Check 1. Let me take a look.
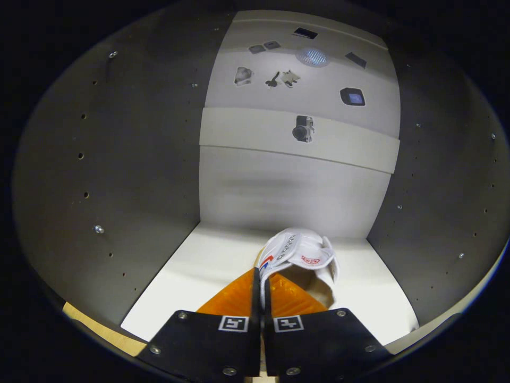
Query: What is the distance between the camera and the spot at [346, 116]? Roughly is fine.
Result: 220 mm
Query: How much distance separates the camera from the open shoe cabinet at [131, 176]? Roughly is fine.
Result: 129 mm
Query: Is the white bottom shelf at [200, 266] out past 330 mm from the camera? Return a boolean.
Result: false
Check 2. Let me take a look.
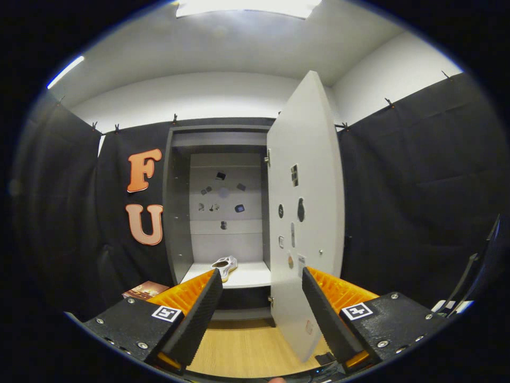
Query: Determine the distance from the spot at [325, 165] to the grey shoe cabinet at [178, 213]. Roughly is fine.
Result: 557 mm
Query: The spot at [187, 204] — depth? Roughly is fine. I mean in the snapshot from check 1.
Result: 254 mm
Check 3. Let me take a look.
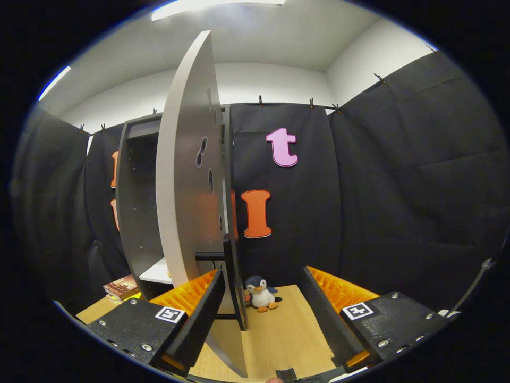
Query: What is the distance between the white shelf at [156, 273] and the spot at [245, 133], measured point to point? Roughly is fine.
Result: 987 mm
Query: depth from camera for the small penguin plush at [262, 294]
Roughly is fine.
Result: 670 mm
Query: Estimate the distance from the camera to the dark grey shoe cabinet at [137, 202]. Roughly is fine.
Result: 532 mm
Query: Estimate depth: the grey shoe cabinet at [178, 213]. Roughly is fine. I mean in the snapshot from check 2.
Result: 601 mm
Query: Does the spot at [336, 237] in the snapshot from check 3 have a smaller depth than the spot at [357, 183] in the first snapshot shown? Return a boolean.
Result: false
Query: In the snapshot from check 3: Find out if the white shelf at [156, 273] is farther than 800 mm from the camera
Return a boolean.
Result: false
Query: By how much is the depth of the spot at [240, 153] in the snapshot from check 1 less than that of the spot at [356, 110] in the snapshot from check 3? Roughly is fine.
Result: 607 mm
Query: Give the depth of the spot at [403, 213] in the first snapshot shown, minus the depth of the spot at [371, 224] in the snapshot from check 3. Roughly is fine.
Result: -602 mm
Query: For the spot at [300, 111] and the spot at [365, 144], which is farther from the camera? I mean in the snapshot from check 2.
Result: the spot at [365, 144]
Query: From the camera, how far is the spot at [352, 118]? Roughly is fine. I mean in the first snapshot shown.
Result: 219 mm
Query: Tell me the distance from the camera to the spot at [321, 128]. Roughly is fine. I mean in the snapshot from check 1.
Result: 230 mm
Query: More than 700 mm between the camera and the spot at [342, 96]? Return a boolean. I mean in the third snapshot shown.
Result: true
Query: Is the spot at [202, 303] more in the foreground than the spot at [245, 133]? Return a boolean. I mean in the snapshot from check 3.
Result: true
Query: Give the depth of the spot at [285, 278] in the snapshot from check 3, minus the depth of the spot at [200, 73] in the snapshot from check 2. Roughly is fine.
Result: -576 mm
